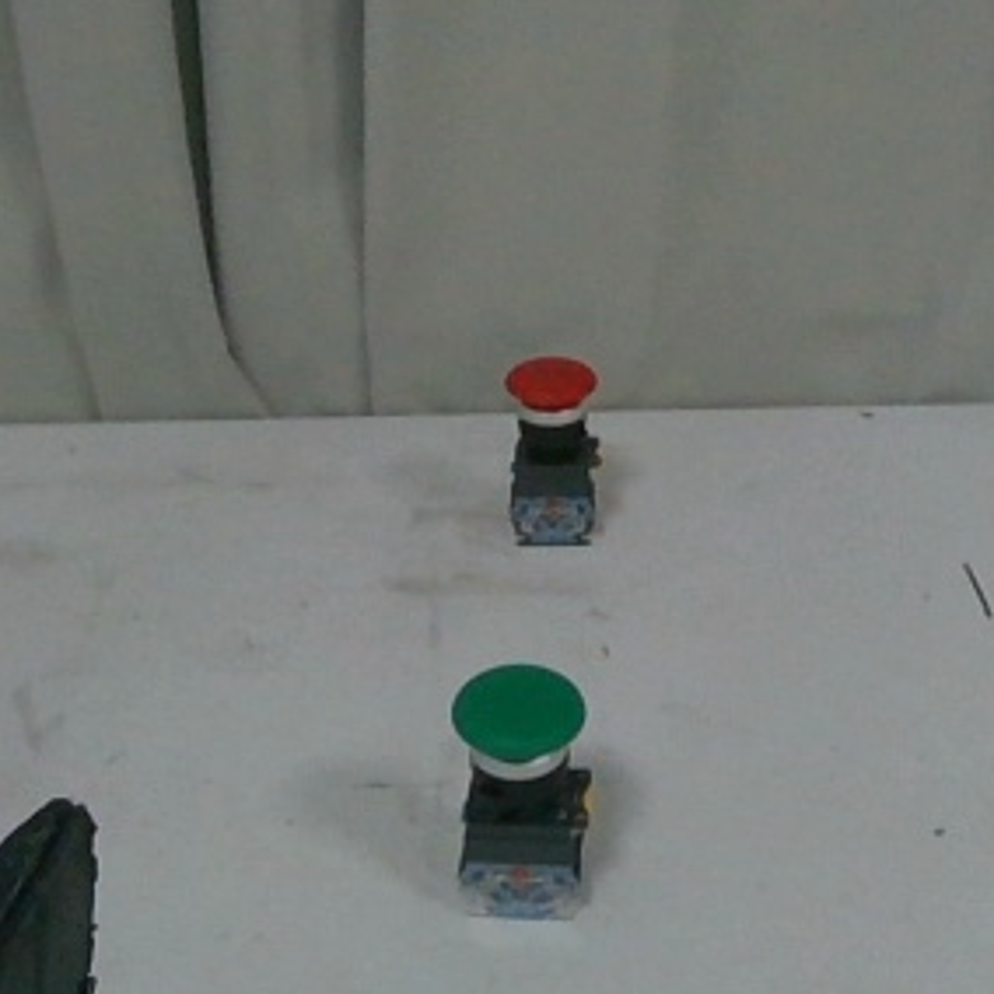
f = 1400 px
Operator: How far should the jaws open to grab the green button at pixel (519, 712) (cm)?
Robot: 4 cm
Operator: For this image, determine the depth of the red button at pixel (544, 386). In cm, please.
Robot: 57 cm
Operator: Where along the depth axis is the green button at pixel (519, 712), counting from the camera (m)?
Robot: 0.40 m
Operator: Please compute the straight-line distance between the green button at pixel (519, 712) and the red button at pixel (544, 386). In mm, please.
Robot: 207 mm
